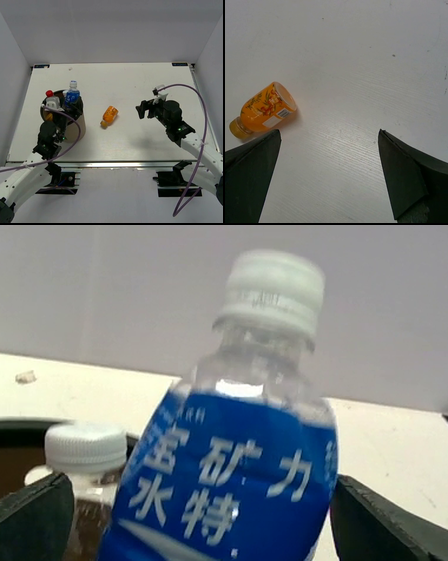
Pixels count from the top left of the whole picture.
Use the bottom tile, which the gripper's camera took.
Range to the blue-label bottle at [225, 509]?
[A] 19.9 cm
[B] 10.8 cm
B
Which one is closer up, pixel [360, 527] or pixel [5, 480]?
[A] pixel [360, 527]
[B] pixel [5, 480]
A
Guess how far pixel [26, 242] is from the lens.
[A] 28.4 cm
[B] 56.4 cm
B
